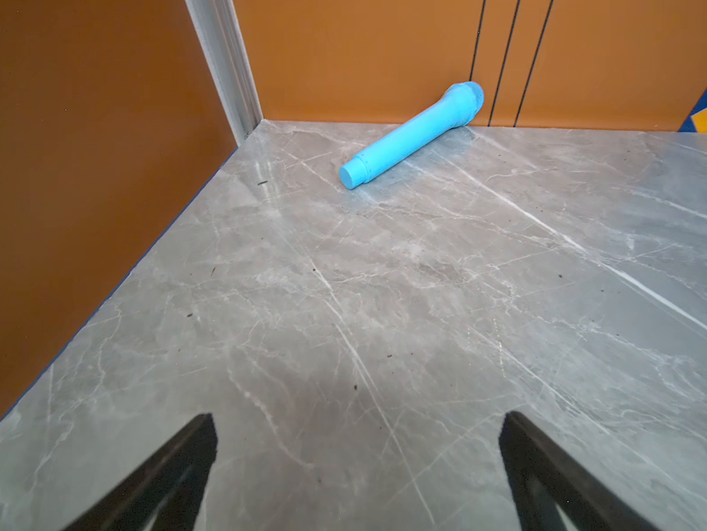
Using depth, how far is point (592, 149) from point (603, 350)? Measure in centimeters. Use a full sentence.
The segment joining point (592, 149) and point (603, 350) has a length of 26.2 cm.

Relative to the camera, is point (592, 149) farther off than point (603, 350)?
Yes.

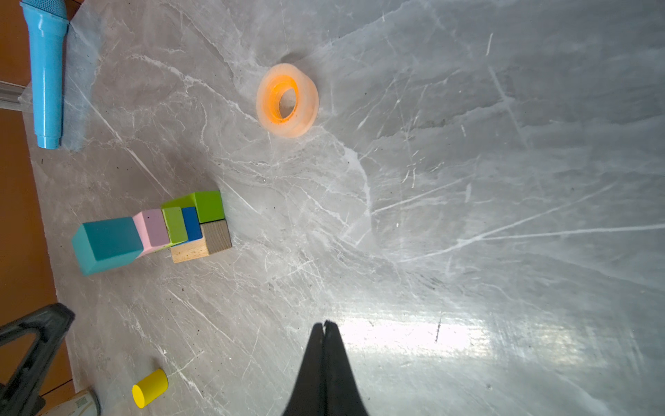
Using depth, how far is point (582, 136) from point (417, 76)? Measure in centimeters. Use a full sentence.
The segment joining point (582, 136) and point (417, 76) has a length of 9.5 cm.

Relative to the camera, is point (192, 266) farther off than point (582, 136)?
Yes.

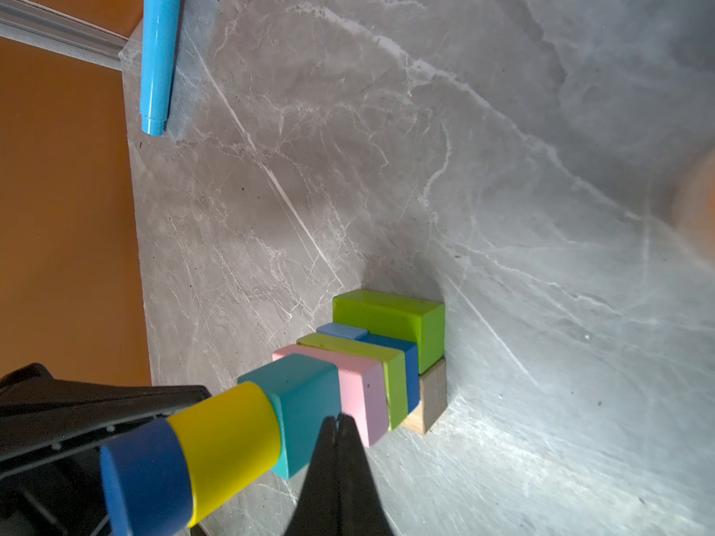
Using depth, how far is point (272, 239) from point (106, 38)? Measure in centimeters. Use a full sentence.
The segment joining point (272, 239) and point (106, 38) has a length of 53.5 cm.

Relative to the camera, is point (13, 477) farther off than point (106, 38)?
No.

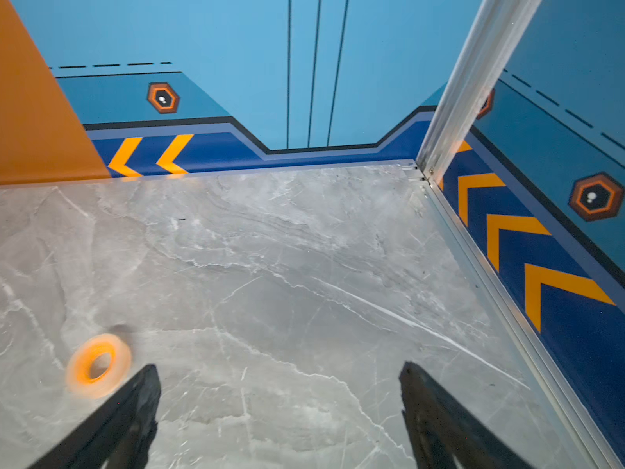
Using depth, how far is point (464, 354) from point (430, 179)? Measure in centimeters. Use a full sentence.
The segment joining point (464, 354) and point (430, 179) has a length of 32.3 cm.

Relative to the camera, is point (430, 179) farther off than point (577, 147)?
Yes.

